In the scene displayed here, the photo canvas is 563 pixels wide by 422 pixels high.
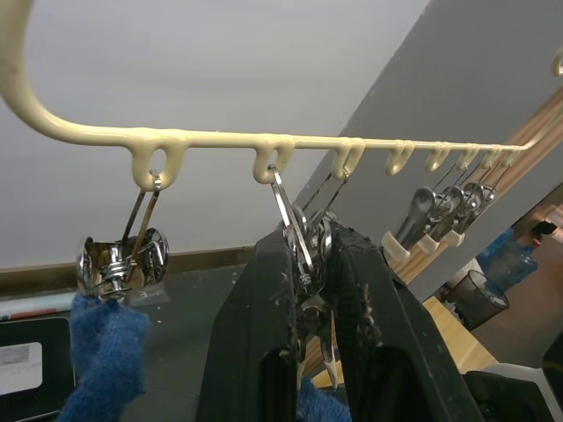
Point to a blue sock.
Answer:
[100, 351]

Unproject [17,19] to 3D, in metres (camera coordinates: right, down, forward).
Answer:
(-0.059, -0.042, 0.077)

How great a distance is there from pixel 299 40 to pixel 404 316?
0.807 meters

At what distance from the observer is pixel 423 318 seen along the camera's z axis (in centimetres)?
6.7

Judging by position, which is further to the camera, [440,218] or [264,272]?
[440,218]

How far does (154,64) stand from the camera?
63.4 centimetres

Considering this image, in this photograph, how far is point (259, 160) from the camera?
111 millimetres

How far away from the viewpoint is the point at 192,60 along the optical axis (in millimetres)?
665

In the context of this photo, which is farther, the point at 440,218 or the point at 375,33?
the point at 375,33

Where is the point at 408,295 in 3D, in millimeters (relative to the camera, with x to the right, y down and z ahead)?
(27, 18, 72)

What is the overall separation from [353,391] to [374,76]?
105.1cm

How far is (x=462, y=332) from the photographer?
57.8 cm

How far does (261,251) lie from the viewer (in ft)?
0.270

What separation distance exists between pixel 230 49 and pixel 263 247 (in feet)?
2.287

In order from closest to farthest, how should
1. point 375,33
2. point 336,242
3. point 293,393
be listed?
point 293,393 < point 336,242 < point 375,33

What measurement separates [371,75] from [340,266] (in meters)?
1.024

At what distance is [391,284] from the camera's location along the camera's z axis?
0.235 feet

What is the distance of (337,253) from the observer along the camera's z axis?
87mm
